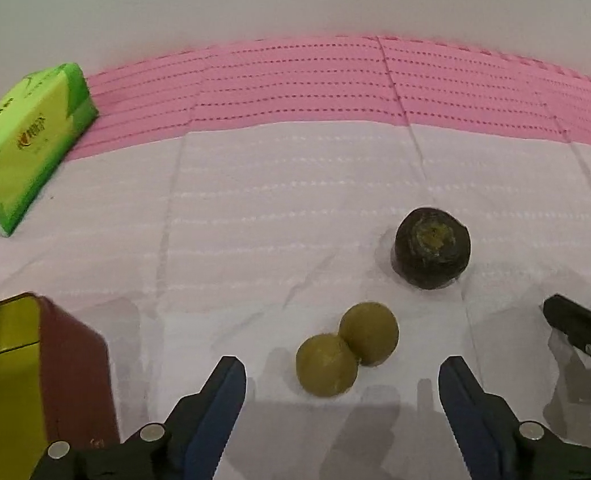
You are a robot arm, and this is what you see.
In this image, is the spot at [283, 436] over 30cm away from the camera?
Answer: nope
Give me the direct distance from the spot at [346, 188] to the spot at [380, 57].
Answer: about 16.6cm
what depth is the spot at [70, 246] at
Answer: about 19.0cm
How far away does the spot at [120, 290] sit from the point where this was shot?
Answer: about 16.9cm
How far does the camera sit from the spot at [256, 99]?
Answer: about 25.1cm
Say the depth of the spot at [575, 164].
Answer: about 20.0cm
